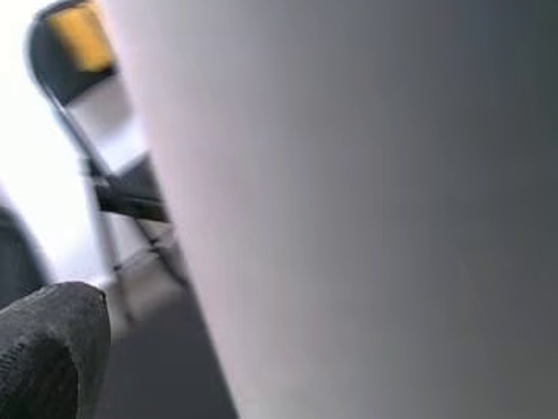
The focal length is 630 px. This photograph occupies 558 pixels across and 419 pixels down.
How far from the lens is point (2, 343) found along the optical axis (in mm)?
74

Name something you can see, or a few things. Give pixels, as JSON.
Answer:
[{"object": "folding chair", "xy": [74, 80]}]

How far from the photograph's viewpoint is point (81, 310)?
0.089 m

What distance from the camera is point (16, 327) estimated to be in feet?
0.254

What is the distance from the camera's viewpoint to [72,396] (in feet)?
0.268
